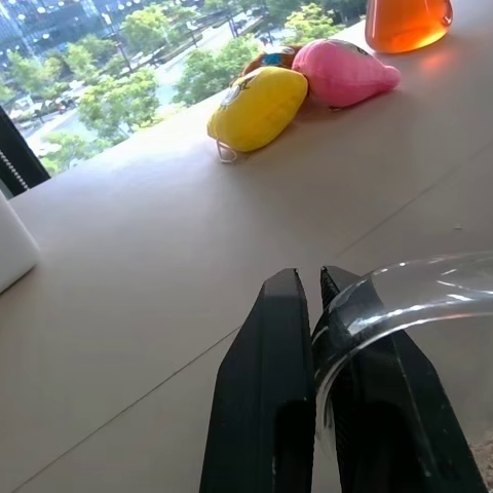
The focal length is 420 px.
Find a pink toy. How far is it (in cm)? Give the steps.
Location: (344, 76)
Edges: (299, 51), (375, 94)
Span in the image = sqrt((375 - 299)^2 + (94 - 51)^2) = 87 px
Actual span: about 8.1 cm
Depth = focal length * actual span / span in the image = 420 * 8.1 / 87 = 39.1 cm
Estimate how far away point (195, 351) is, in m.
0.199
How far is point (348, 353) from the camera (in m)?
0.068
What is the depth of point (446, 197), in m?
0.232
